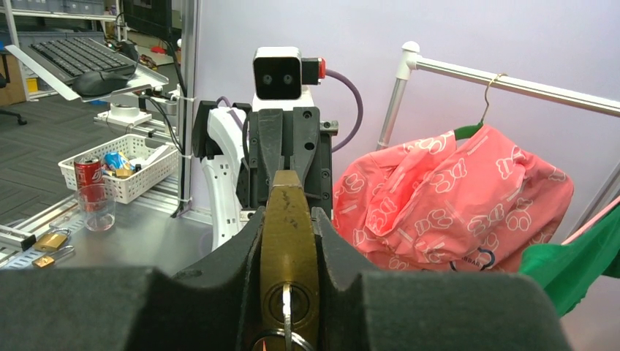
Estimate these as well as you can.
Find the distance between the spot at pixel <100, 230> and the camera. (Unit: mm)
773
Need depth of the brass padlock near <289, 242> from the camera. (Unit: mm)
98
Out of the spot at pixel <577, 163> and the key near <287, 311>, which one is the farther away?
spot at pixel <577, 163>
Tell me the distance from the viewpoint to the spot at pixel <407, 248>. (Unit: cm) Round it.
56
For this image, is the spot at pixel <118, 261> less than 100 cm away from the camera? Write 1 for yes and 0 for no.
1
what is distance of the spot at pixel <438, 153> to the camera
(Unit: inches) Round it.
20
